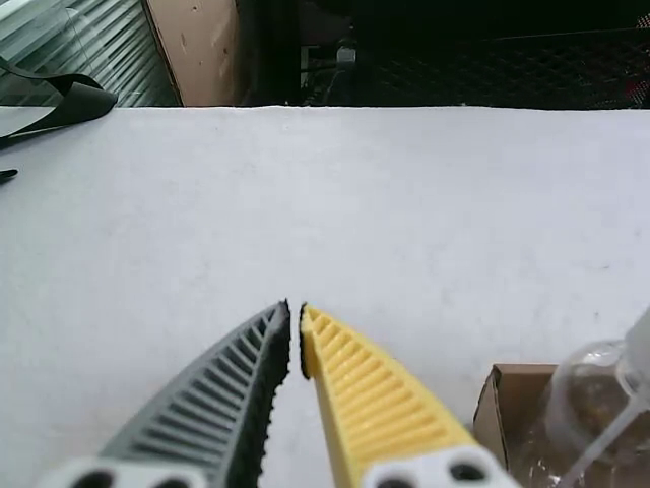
### what is distance of the surface at <60, 175> to the camera
41.4 cm

### what is distance of the surface at <135, 138> to the camera
44.5 cm

### what is distance of the surface at <137, 253> to the camera
33.0 cm

### what is distance of the surface at <142, 111> to the camera
48.4 cm

### what is distance of the surface at <512, 247> to the camera
29.1 cm

### what is distance of the surface at <287, 430> to the camera
22.7 cm

### Please tell me the depth of the surface at <38, 406> as seen from the camera.
25.3 cm

